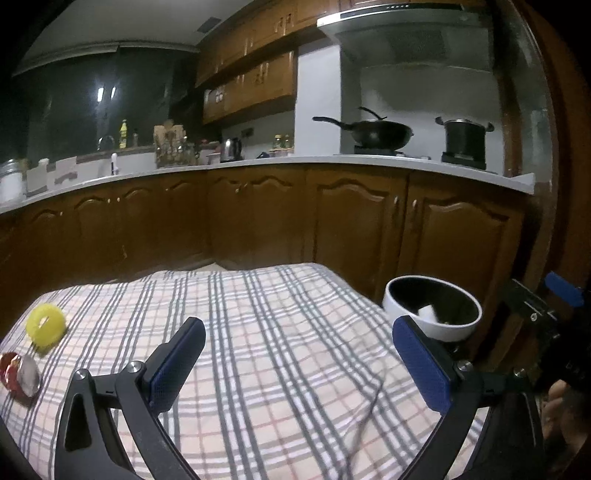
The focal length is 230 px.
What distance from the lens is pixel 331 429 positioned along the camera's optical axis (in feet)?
0.50

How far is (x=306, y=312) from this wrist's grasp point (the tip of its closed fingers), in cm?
24.1

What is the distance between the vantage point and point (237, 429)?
0.15 m

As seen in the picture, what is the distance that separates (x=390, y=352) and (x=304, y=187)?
2.606ft

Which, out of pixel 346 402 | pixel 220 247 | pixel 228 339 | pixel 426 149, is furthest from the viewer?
pixel 220 247

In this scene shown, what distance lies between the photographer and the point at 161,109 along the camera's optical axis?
4.923ft

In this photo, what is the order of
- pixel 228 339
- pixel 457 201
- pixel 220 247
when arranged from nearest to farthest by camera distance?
pixel 228 339 < pixel 457 201 < pixel 220 247

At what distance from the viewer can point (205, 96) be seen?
1.70 metres

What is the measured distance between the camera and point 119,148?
4.375 ft

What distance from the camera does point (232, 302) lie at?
379 millimetres

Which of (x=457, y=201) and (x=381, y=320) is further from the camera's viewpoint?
(x=457, y=201)

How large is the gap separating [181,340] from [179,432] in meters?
0.14

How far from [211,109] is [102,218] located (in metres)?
1.36

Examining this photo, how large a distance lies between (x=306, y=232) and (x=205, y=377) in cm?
81.8

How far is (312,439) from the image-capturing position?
14.4 cm

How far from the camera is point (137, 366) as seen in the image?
0.06 m

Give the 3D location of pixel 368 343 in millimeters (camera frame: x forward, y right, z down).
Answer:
(279, 95, 124)

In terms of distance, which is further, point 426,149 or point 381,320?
point 426,149

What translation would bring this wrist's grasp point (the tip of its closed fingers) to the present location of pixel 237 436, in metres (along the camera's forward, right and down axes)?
(0.012, -0.051, 0.122)

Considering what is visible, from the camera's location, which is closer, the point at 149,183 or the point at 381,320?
the point at 381,320

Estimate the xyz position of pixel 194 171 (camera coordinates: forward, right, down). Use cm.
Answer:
(127.7, -64.8, -50.1)

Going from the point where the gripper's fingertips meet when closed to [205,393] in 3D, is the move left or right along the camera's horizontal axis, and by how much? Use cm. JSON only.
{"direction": "left", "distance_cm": 9.4}

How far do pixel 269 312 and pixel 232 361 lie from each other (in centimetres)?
12.4

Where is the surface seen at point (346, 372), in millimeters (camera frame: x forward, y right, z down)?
(229, 55, 136)

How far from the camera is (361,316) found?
348 millimetres

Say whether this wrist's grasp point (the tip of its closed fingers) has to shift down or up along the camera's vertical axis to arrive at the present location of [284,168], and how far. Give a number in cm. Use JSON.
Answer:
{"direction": "up", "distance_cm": 40.7}

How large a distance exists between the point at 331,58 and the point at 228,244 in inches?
50.51
